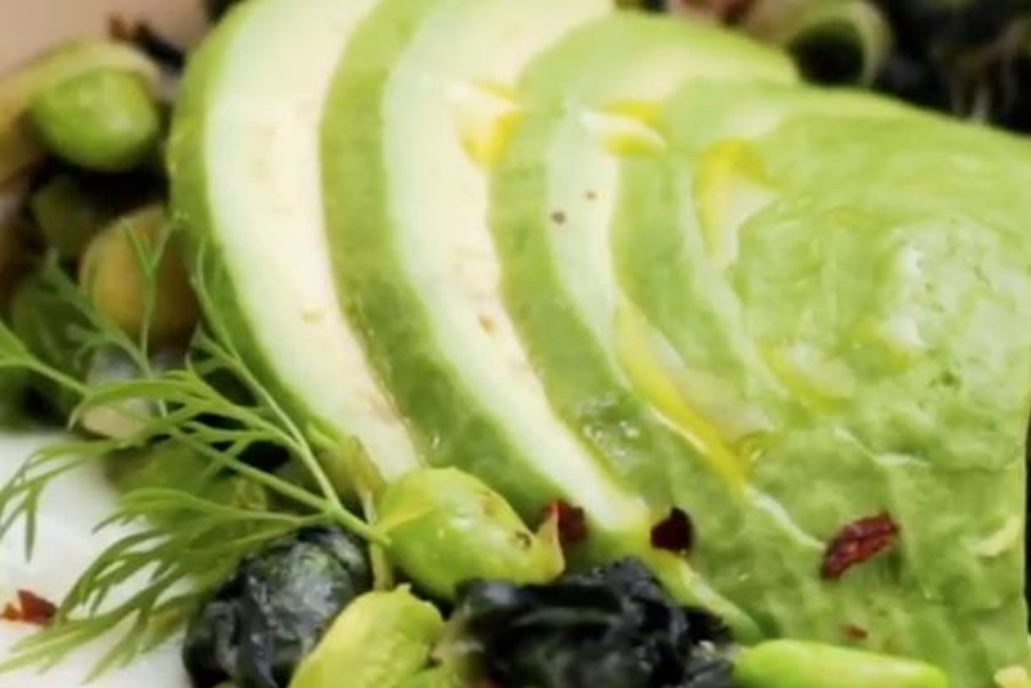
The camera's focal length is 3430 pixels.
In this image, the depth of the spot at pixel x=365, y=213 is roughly 30.3 cm.
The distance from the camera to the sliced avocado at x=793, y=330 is 29.6 cm.
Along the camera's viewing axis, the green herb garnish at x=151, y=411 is 31.2 cm out.
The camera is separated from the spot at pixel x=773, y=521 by 29.0 cm.
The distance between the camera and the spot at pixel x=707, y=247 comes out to 30.1 cm.
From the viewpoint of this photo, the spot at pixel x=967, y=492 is 29.3 cm away.
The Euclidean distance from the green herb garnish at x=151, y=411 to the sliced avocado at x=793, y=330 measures 5.8 cm.
